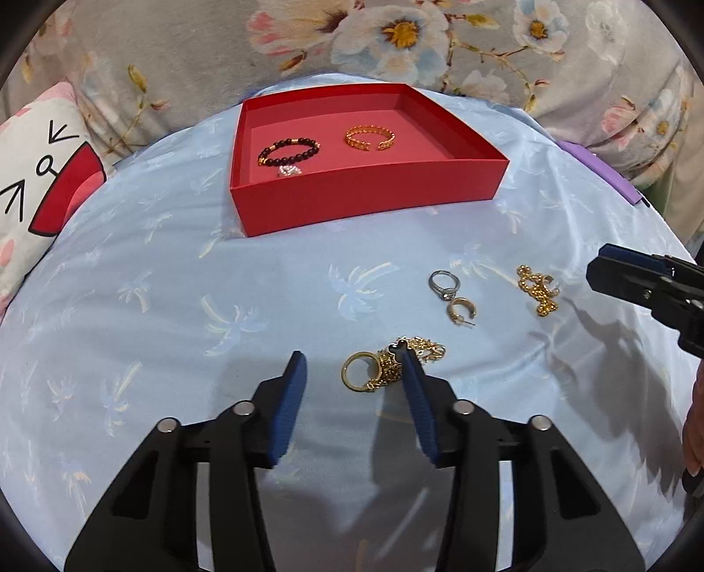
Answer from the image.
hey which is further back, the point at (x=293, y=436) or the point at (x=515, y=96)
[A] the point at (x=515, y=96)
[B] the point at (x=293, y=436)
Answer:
[A]
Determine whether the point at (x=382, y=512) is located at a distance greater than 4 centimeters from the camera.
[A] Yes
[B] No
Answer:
[A]
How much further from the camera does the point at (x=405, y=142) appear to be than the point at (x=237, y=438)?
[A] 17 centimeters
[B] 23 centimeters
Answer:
[B]
